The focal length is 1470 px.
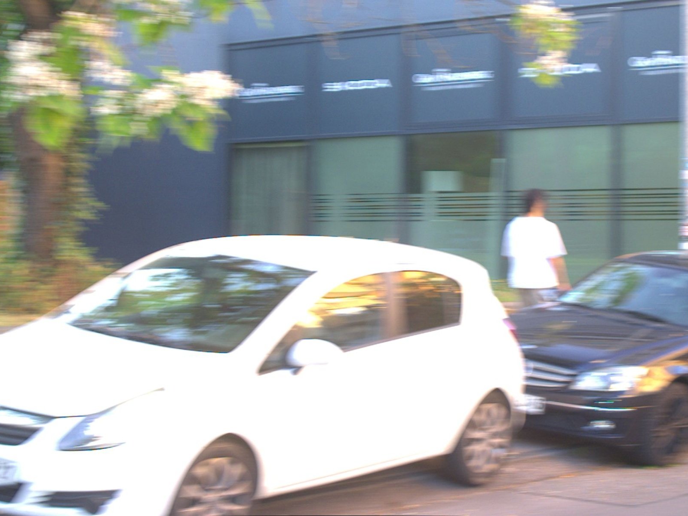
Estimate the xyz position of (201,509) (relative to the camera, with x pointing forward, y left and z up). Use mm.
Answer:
(7245, 702, -1227)

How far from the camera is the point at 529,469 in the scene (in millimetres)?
9931

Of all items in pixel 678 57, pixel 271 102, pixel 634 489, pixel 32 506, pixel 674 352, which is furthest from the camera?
pixel 271 102

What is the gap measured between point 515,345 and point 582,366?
115 centimetres

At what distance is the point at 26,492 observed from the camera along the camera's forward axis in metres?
7.04

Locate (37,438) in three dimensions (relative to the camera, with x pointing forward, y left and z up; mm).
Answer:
(7042, 1469, -860)

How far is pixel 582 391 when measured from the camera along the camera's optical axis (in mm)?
10259

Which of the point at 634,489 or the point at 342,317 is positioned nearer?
the point at 342,317

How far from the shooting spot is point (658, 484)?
385 inches

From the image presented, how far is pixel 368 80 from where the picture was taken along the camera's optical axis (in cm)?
2236

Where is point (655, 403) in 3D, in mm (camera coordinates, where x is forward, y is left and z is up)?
(10243, -2163, -1004)

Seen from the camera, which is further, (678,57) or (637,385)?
(678,57)

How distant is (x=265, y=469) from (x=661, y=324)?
466cm

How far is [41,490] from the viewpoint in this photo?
6.92 metres

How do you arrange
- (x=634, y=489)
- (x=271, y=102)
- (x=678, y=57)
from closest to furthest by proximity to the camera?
1. (x=634, y=489)
2. (x=678, y=57)
3. (x=271, y=102)

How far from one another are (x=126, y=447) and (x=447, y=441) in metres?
2.68

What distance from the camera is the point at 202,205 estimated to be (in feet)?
80.7

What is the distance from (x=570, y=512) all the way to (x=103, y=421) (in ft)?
10.2

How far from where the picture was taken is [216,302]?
9199 mm

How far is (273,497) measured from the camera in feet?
25.0

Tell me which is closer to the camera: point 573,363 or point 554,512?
point 554,512

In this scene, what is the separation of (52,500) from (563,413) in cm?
441

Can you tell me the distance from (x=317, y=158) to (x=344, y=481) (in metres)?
19.0
